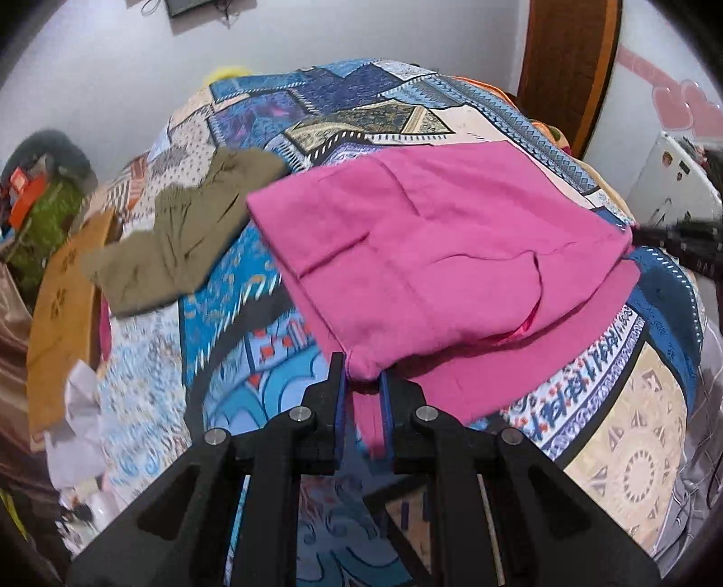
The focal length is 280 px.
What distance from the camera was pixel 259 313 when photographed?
17.2cm

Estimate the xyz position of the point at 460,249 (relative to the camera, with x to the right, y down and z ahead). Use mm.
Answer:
(56, -24, 153)

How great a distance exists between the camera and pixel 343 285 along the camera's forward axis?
147 millimetres

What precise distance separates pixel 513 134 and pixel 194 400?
1.850 ft

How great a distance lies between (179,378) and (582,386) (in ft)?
1.06

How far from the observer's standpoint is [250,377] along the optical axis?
14.3cm

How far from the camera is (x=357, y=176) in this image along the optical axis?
185mm

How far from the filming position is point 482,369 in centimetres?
11.9

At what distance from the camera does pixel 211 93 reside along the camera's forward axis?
0.49m

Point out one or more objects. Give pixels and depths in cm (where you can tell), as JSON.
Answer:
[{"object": "patterned bedspread", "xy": [253, 307], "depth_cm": 17.7}, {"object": "olive-green garment", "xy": [180, 235], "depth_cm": 34.6}, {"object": "wooden door", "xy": [569, 67]}, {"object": "orange-brown cloth", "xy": [63, 316]}]

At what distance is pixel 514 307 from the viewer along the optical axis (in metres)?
0.12

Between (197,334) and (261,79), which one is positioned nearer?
(197,334)

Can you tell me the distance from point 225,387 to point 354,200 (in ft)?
0.48

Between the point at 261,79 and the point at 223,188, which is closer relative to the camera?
the point at 223,188

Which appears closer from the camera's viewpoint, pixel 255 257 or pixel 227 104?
pixel 255 257

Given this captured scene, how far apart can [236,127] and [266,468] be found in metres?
0.62

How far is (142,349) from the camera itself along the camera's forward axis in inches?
8.94

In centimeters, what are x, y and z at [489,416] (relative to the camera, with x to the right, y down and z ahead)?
(5.7, 5.7, 10.7)
